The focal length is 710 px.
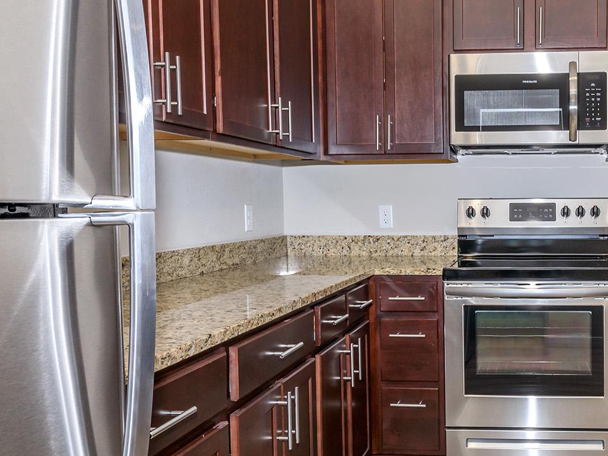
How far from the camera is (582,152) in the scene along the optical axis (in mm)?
3117

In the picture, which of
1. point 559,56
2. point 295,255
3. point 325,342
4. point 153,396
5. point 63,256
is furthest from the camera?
point 295,255

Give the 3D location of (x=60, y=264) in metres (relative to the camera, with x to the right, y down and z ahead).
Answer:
(-0.25, 0.04, 0.84)

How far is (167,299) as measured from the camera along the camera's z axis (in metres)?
2.31

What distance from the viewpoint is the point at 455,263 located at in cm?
342

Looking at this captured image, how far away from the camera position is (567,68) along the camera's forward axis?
3.05 metres

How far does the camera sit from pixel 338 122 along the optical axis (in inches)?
135

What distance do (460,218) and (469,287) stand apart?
57 cm

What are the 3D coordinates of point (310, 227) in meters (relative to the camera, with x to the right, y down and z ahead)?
(0.06, 0.00, 3.91)

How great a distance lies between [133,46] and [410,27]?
2.57 meters

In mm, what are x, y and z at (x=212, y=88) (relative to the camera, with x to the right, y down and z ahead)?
(-256, -419, 2259)

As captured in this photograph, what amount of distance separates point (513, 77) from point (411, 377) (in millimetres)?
1430

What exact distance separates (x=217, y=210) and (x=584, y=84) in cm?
172

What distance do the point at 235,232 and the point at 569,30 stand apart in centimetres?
179

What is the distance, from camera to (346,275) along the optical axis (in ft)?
9.84

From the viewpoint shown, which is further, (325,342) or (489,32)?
(489,32)

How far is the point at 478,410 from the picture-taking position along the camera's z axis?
2923mm

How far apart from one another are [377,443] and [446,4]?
204cm

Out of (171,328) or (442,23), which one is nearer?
(171,328)

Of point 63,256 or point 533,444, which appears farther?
point 533,444

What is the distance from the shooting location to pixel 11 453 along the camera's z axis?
78 cm

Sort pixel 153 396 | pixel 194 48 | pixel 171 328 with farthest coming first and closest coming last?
pixel 194 48 > pixel 171 328 > pixel 153 396

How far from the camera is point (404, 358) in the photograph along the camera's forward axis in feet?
10.1
